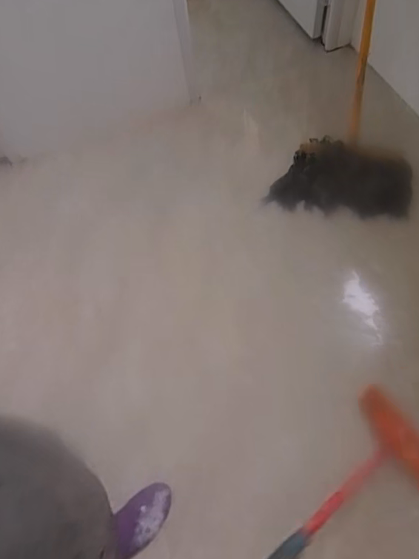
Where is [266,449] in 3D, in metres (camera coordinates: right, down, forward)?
(0.152, 0.419, 1.257)

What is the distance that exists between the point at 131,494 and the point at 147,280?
57.7cm

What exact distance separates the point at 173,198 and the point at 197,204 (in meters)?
0.090

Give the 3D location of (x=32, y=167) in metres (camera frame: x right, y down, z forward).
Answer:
(-0.639, -0.419, 1.576)

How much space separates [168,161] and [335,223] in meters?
0.627

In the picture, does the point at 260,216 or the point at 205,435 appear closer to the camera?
the point at 205,435

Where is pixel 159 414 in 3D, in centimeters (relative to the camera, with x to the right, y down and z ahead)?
(-13.5, 35.1, 133.6)

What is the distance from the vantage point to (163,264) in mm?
1481

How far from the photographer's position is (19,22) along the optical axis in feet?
4.028

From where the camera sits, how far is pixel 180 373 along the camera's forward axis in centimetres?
137.8

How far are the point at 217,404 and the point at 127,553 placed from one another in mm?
385

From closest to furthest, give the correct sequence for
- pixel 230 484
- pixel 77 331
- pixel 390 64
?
pixel 230 484
pixel 77 331
pixel 390 64

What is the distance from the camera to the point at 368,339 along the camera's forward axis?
4.190 ft

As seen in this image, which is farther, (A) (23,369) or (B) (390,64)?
(B) (390,64)

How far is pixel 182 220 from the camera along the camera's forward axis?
1519 mm

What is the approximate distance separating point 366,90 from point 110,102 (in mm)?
929

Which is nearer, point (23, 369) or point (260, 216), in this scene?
point (23, 369)

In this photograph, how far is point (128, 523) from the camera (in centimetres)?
116.4

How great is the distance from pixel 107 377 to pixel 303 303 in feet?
2.018

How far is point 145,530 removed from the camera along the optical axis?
1.152 m

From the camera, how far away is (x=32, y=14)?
1209mm

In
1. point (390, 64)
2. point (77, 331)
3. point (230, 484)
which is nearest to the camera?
point (230, 484)

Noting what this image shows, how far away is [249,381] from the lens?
1.344 m
